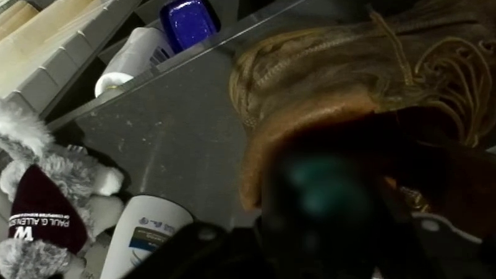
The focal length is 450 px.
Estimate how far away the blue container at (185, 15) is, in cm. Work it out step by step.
Physical size ≈ 6.9 cm
Opposite edges: (164, 32), (207, 10)
Size in the image = √((207 - 164)² + (32 - 10)²) = 48 px
Depth = focal length × physical size / size in the image = 450 × 6.9 / 48 = 64.7 cm
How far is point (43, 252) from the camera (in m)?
0.369
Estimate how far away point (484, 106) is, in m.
0.257
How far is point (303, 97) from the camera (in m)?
0.218
